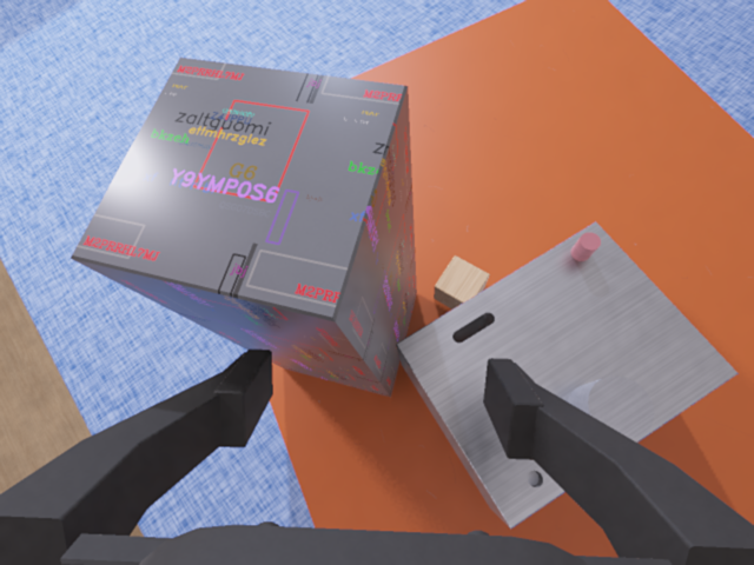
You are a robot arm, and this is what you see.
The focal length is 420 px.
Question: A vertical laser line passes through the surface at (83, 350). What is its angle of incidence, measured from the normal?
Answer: About 0°

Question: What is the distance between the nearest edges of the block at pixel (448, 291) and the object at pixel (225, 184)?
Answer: About 12 millimetres

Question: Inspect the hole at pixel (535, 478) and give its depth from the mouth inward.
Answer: About 8 millimetres

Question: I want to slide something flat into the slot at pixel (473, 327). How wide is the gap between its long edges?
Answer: About 7 millimetres

